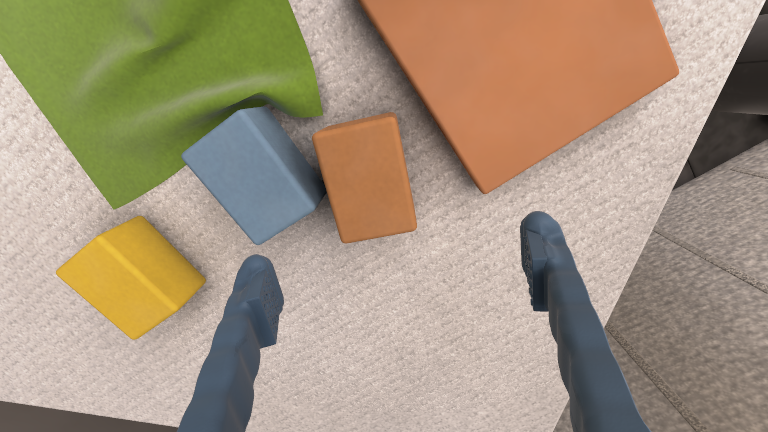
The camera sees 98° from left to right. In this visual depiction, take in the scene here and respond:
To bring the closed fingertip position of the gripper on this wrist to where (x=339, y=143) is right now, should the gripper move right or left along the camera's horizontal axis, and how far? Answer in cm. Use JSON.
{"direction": "left", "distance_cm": 4.1}

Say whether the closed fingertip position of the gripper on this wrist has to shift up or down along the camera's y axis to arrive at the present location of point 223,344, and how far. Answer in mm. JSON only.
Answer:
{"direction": "down", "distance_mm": 22}

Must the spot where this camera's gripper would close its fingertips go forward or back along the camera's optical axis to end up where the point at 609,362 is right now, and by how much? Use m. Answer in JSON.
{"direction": "back", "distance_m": 0.093}

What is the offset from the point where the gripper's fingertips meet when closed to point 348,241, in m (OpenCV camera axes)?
(-0.038, 0.000, 0.123)

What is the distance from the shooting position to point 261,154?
27.3 cm

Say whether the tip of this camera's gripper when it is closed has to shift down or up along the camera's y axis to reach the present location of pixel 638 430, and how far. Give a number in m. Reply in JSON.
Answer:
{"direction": "down", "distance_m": 0.019}

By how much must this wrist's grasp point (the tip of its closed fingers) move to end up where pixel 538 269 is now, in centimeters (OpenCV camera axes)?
(5.4, -0.2, -4.5)

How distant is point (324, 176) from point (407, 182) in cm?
6.9

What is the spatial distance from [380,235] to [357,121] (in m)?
0.10

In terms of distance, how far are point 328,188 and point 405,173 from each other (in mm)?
65

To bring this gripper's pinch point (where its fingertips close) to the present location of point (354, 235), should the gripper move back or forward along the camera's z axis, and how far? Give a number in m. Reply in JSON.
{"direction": "forward", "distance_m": 0.121}

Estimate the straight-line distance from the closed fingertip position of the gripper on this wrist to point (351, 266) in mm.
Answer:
207

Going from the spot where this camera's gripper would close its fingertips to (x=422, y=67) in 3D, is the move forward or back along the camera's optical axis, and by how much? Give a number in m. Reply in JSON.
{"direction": "forward", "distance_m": 0.098}

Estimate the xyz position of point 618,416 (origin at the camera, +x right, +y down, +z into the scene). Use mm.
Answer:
(49, 42, 70)

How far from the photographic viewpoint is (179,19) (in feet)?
0.92

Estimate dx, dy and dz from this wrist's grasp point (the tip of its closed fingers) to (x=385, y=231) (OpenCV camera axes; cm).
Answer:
(-0.5, -1.0, 11.8)

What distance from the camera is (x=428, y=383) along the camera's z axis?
0.43 meters

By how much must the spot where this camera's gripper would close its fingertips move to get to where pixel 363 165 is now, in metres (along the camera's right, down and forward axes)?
(-0.023, -0.064, 0.098)

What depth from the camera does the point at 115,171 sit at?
0.34m

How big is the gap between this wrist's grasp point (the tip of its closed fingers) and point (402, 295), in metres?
0.22
